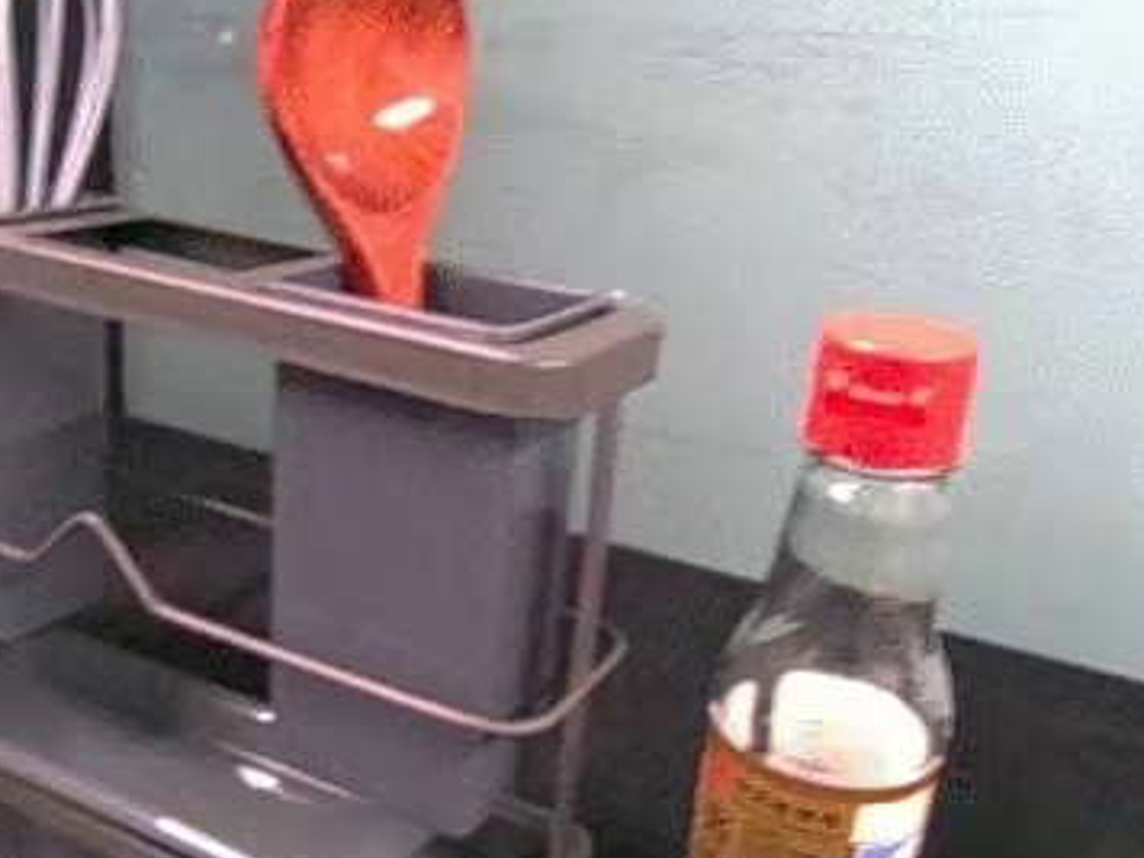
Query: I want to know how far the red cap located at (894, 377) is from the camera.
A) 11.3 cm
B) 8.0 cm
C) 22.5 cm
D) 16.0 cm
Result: C
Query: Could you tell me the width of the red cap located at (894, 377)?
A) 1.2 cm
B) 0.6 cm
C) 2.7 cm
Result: C
